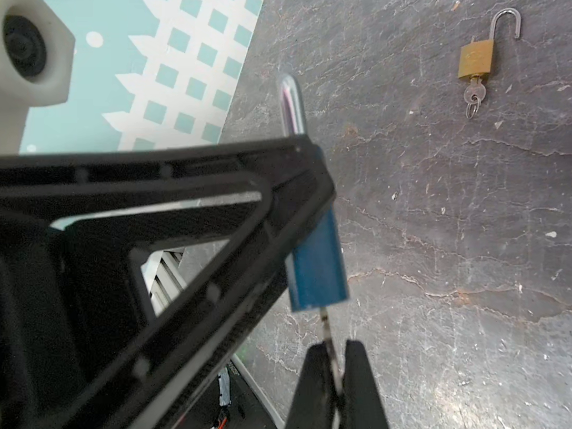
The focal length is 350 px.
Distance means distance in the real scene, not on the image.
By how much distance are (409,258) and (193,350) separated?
0.734 feet

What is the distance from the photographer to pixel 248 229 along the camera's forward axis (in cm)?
7.3

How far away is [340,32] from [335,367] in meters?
0.37

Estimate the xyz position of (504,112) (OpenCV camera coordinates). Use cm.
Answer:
(14.9, -6.4, 21.6)

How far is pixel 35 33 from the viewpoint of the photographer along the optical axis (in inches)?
4.85

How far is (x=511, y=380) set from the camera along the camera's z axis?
0.646ft

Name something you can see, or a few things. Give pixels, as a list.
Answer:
- thin key [327,324]

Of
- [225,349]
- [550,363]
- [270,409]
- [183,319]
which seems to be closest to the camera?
[183,319]

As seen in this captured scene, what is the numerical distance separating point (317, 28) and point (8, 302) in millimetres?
427

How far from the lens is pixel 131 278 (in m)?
0.12

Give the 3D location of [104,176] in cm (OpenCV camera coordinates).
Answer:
(-3.6, -0.8, 7.7)

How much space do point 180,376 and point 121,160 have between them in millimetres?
41

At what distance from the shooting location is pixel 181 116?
2.086 feet

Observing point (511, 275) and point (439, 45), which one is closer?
point (511, 275)

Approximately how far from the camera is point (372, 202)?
30.2 centimetres

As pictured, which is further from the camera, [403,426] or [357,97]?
[357,97]

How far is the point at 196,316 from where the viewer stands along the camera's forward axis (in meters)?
0.07

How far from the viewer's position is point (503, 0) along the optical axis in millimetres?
226
